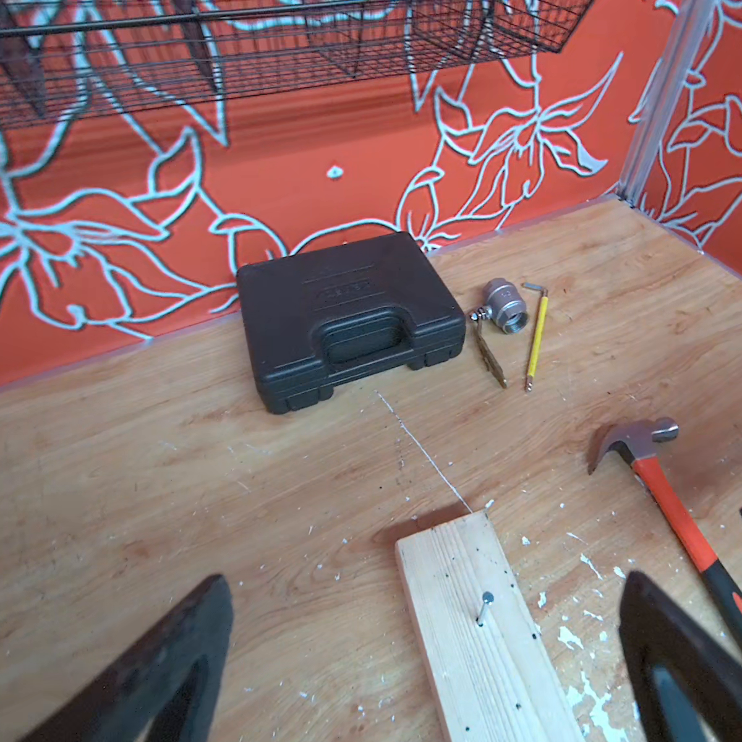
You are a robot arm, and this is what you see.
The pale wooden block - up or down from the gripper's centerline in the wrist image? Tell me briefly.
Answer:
I'd say down.
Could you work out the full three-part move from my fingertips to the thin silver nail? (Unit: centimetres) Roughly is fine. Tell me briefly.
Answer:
4 cm right, 16 cm down and 11 cm forward, gripper frame.
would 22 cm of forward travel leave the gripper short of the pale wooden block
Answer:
no
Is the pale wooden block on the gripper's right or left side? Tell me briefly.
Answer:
Right, that's it.
